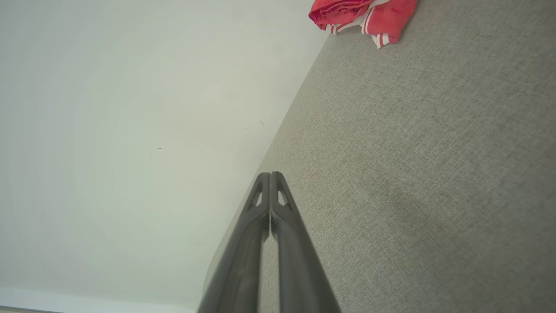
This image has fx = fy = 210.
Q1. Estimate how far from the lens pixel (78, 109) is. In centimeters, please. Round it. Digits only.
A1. 47

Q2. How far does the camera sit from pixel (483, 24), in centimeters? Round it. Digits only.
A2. 13

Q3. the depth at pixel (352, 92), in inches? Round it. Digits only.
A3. 10

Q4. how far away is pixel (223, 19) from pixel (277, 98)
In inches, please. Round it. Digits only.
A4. 8

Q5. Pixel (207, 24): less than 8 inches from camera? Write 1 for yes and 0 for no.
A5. 0

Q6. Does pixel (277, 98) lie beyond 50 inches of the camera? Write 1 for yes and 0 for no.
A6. 0

